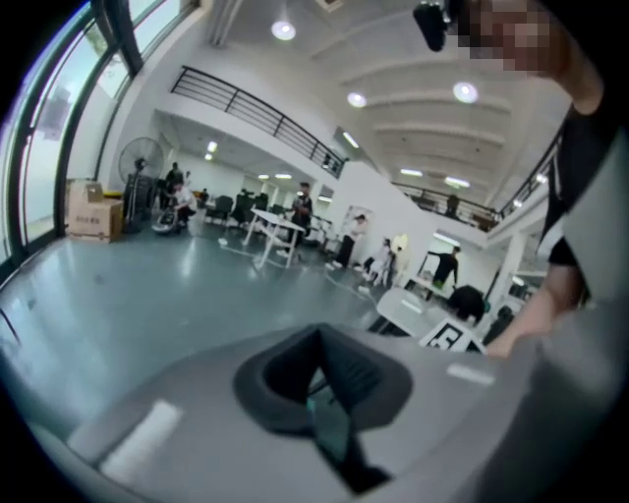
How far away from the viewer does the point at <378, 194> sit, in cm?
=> about 424.2 centimetres
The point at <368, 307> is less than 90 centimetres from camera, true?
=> no
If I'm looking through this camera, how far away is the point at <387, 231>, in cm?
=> about 401.4 centimetres
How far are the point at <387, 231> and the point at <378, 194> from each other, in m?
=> about 1.247 metres
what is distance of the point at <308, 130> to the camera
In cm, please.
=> about 396.8 centimetres
